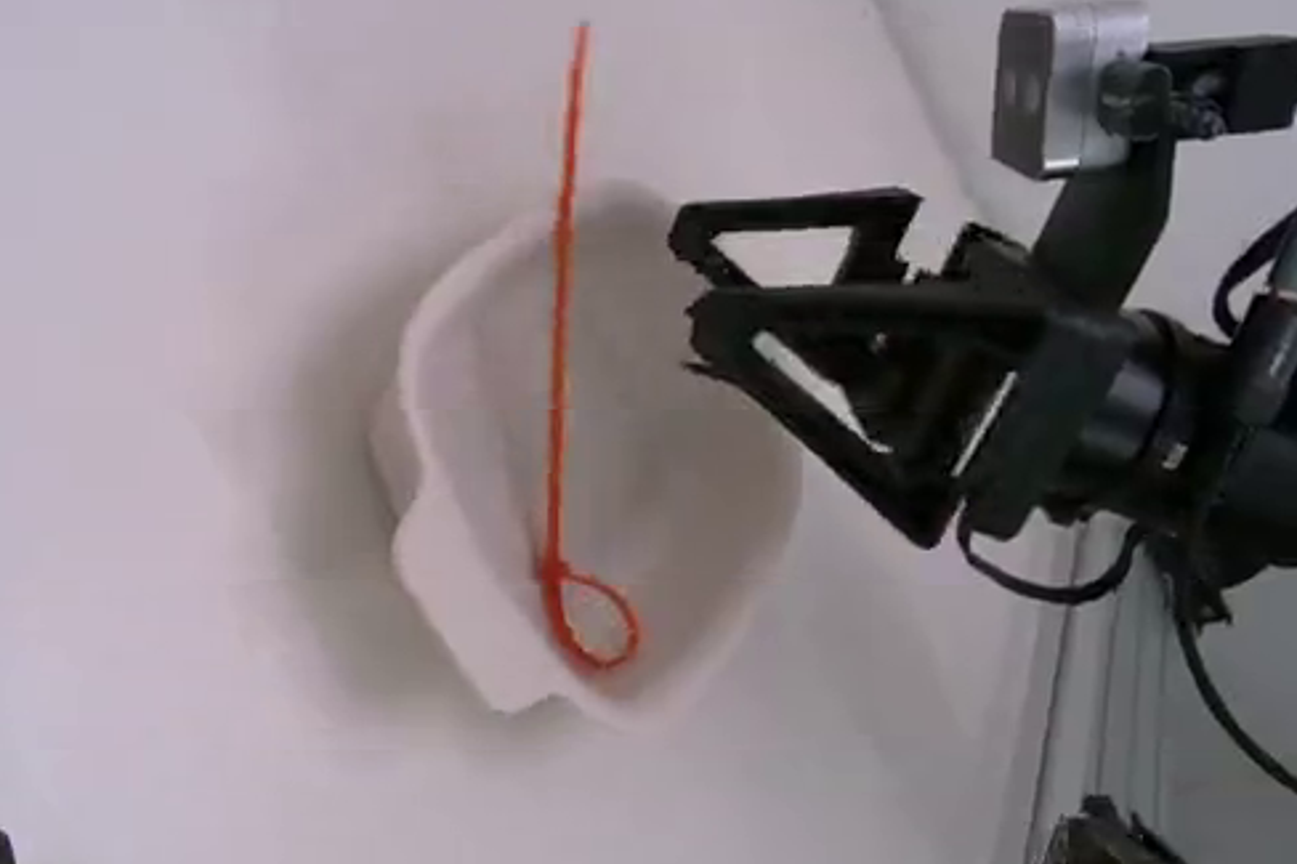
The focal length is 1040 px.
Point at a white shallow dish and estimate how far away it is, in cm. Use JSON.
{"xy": [679, 474], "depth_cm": 40.7}
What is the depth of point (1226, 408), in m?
0.278
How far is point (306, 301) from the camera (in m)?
0.301
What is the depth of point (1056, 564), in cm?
74.5
